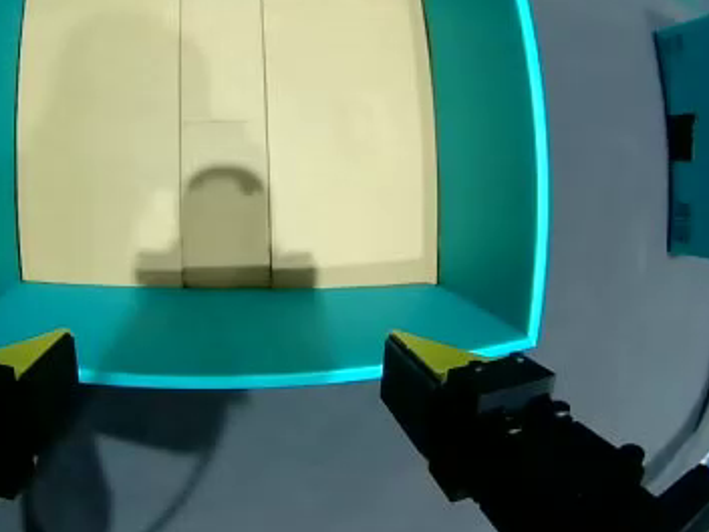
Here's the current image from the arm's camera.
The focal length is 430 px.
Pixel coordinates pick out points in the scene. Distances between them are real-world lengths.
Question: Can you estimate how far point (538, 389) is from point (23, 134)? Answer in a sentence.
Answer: The distance of point (23, 134) from point (538, 389) is about 37.0 centimeters.

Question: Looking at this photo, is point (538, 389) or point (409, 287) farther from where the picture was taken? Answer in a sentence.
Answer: In this photo, of point (538, 389) and point (409, 287), the more distant one is point (409, 287).

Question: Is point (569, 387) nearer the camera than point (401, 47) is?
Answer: Nope

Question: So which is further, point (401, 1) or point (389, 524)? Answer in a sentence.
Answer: Of point (401, 1) and point (389, 524), the camera is farther from point (389, 524).

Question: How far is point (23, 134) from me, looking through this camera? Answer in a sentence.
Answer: The depth at point (23, 134) is 25.4 centimeters.

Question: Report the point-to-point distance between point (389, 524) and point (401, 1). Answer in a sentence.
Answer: The distance separating point (389, 524) and point (401, 1) is roughly 54.3 centimeters.

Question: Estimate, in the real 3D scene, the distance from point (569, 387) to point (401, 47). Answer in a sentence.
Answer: A straight line from point (569, 387) to point (401, 47) would be 43.1 centimeters long.

